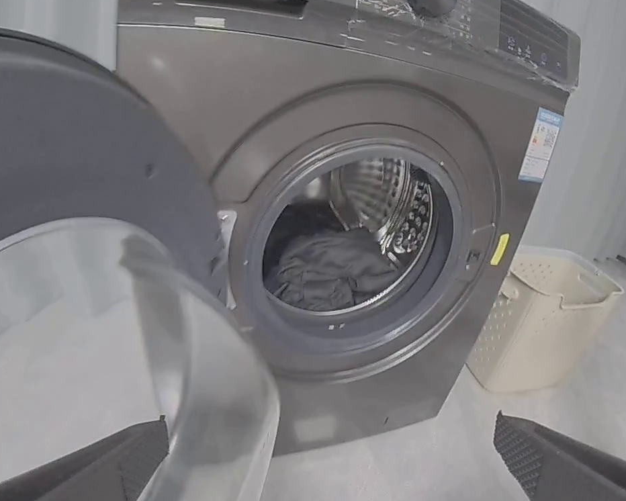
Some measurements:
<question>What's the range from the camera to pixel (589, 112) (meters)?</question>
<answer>1.162 meters</answer>
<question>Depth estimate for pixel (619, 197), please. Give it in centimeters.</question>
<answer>153.1 centimeters</answer>
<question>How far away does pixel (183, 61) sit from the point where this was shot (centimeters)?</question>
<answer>27.6 centimeters</answer>
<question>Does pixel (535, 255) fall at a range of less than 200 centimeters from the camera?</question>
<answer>yes</answer>
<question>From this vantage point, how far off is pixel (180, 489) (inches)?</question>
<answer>11.1 inches</answer>
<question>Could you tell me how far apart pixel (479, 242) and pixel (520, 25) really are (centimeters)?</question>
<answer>31.5 centimeters</answer>
